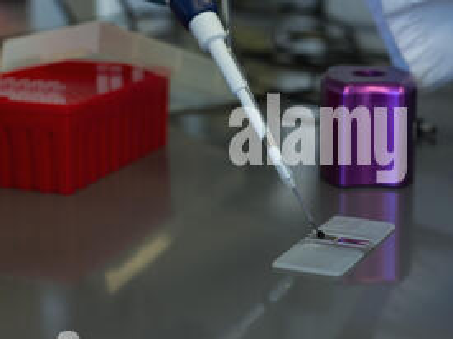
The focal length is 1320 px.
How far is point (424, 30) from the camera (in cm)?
86.8
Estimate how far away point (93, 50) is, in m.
0.920
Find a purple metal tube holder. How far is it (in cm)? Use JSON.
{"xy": [379, 135], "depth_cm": 80.9}
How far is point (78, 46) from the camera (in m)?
0.915
